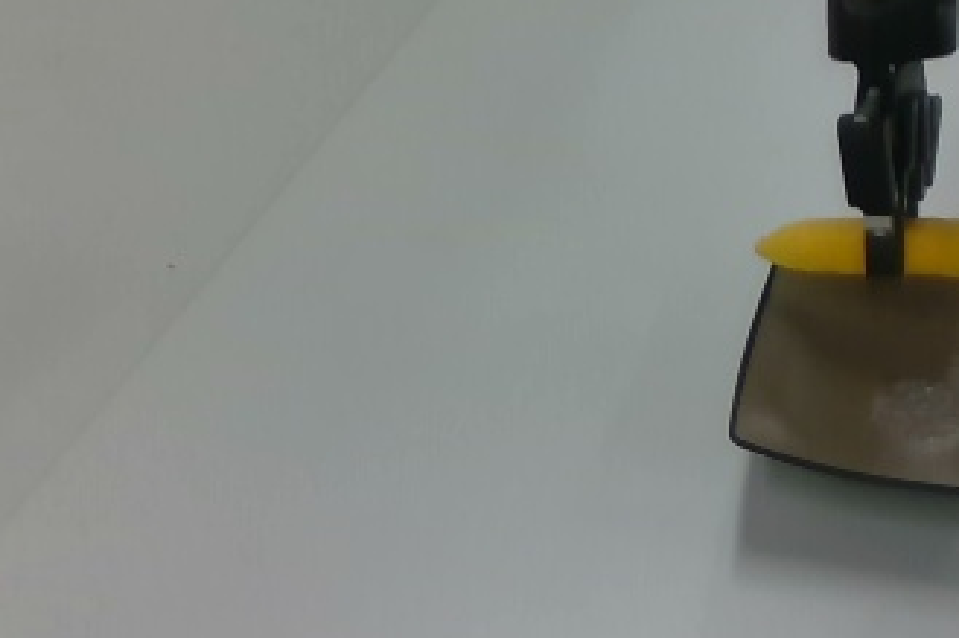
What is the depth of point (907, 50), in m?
1.013
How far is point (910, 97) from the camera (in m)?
1.032
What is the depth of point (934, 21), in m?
1.013
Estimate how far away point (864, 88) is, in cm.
102.3
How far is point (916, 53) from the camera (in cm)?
101.4
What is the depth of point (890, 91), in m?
1.016
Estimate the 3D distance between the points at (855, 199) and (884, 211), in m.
0.022
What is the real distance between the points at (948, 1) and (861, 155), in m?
0.103
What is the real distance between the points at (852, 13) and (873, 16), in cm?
1.3
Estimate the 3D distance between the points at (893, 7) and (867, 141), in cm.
7.8
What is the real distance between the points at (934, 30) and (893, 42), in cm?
2.5
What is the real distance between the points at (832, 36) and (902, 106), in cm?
5.8
